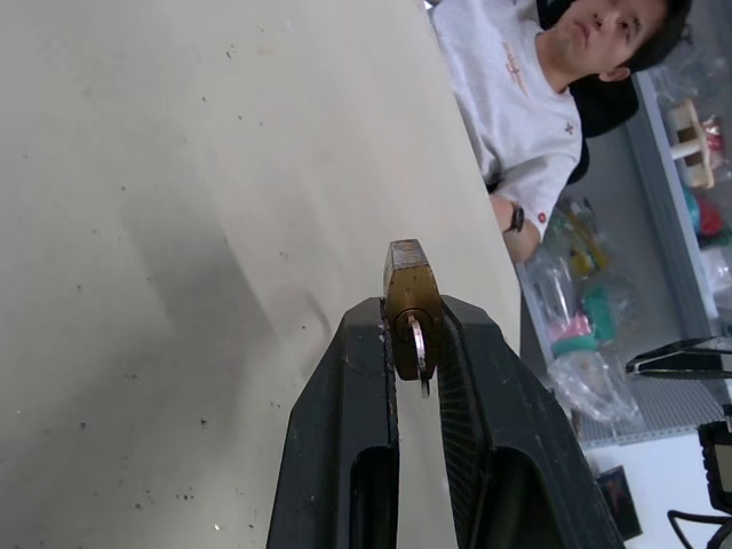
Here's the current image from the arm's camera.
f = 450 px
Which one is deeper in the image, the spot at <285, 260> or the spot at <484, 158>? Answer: spot at <484, 158>
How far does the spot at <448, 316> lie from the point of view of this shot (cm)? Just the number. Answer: 8.8
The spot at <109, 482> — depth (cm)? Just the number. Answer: 7.3
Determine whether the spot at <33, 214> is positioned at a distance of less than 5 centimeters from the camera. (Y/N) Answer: N.
